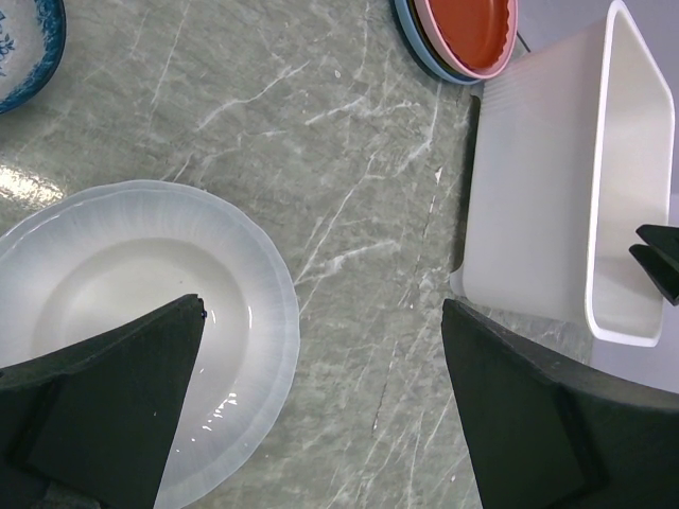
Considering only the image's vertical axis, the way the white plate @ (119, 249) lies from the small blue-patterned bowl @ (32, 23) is down.
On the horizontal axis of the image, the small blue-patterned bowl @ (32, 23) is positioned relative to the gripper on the left.
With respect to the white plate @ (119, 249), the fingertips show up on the right side of the frame.
